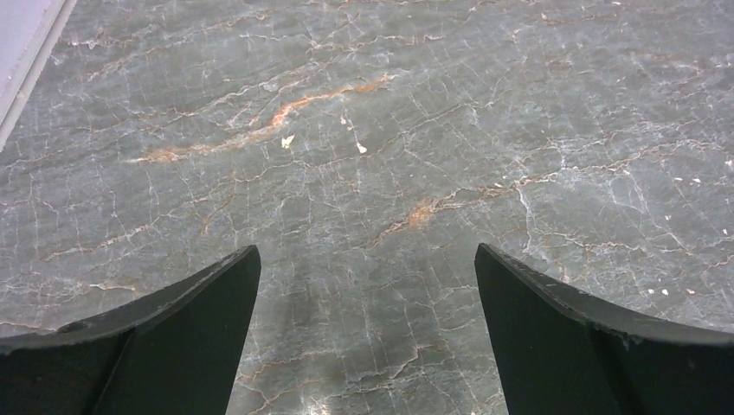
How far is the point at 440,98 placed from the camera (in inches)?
9.84

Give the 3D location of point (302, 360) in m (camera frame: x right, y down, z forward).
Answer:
(-0.035, 0.075, 0.186)

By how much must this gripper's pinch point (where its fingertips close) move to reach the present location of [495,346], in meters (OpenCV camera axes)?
(0.044, 0.029, -0.021)

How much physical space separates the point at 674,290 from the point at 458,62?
0.19 meters

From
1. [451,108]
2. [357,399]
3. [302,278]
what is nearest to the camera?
[357,399]

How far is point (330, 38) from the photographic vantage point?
27.3 centimetres

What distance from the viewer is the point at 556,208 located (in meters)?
0.22

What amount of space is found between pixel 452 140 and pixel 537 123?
58mm

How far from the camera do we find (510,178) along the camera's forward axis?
0.23m

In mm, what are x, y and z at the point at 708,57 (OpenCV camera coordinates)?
(235, -107, 261)

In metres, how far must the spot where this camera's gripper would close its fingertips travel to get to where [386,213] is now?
0.07

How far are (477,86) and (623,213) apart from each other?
119mm

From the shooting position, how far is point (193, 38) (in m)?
0.28

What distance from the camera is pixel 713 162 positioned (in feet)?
0.74

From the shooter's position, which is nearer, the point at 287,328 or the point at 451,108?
the point at 287,328

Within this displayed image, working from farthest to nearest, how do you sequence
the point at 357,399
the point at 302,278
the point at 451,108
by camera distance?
the point at 451,108, the point at 302,278, the point at 357,399

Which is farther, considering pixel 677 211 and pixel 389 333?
pixel 677 211

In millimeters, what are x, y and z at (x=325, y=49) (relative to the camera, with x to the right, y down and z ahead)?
(-34, -115, 269)

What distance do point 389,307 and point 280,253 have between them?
67 mm

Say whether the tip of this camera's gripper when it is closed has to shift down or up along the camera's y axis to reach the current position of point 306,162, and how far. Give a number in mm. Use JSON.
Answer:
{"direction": "up", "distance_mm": 47}

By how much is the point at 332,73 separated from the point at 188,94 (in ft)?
0.33

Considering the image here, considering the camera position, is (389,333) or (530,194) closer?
(389,333)

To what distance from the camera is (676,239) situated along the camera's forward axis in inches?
8.15

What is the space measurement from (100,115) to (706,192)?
384mm

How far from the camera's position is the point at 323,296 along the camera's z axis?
0.20 m

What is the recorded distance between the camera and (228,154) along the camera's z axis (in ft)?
0.77

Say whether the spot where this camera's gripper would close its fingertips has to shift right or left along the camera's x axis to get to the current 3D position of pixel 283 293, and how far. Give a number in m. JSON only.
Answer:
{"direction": "left", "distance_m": 0.046}
